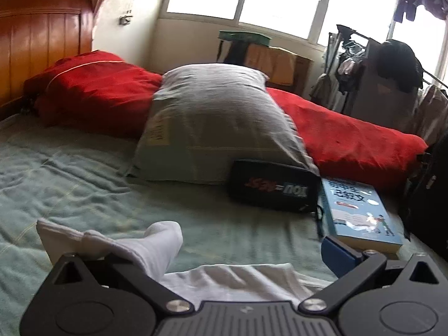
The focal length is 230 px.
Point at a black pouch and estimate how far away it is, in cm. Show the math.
Pixel: (274, 187)
Edge pixels: (227, 178), (318, 193)
Span in pixels = √((318 - 227)² + (193 - 178)²) = 92 px
Actual span ≈ 20.5 cm
Depth = focal length × actual span / span in pixels = 230 × 20.5 / 92 = 51.2 cm
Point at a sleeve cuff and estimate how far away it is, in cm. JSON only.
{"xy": [149, 244], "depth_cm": 10.9}
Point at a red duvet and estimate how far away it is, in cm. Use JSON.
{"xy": [342, 141], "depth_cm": 74.3}
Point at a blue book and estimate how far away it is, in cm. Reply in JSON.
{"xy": [357, 212], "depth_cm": 52.0}
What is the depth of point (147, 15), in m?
1.61
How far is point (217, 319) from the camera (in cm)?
5.5
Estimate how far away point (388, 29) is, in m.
1.72
